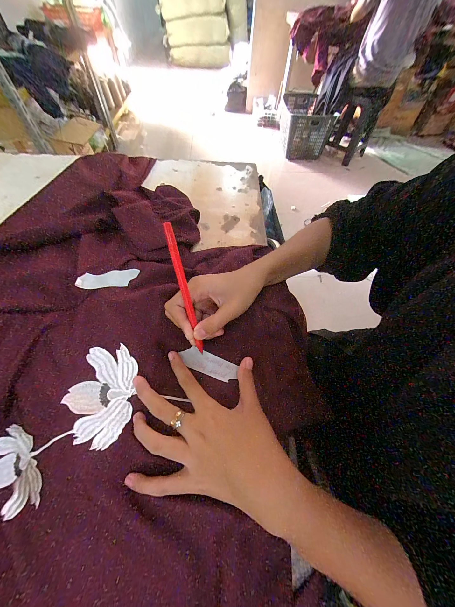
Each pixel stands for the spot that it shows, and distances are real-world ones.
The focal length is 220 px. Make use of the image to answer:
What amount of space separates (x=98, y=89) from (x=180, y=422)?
2.517m

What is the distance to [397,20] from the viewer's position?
1428 mm

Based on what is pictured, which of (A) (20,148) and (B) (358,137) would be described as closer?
(A) (20,148)

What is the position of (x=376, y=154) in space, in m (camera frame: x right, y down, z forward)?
(1.452, -1.460, 2.114)

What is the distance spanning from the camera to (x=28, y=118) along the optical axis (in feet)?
3.425

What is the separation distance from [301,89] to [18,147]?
233.1 cm

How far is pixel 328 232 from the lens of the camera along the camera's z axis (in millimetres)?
311

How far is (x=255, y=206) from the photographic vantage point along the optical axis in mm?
406

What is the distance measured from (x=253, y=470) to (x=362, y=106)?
282.3cm

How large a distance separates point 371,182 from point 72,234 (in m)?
2.688

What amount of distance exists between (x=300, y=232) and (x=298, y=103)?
2331 mm

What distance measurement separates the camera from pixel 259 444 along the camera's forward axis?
0.179 metres

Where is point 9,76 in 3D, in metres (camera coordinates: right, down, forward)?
(-0.947, -0.982, 0.953)

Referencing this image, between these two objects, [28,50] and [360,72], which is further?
[360,72]

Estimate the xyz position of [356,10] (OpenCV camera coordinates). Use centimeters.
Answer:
(88.5, -201.4, 149.7)

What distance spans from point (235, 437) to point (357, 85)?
2.504 metres

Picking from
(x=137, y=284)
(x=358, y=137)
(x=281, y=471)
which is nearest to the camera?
(x=281, y=471)

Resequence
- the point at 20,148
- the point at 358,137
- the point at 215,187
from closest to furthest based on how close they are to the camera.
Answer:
the point at 215,187 → the point at 20,148 → the point at 358,137

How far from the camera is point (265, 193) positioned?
17.57 inches

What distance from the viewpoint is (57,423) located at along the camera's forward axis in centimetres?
19.1

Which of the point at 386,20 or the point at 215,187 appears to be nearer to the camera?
the point at 215,187

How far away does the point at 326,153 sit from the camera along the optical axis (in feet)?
6.790

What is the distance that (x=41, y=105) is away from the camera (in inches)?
43.99
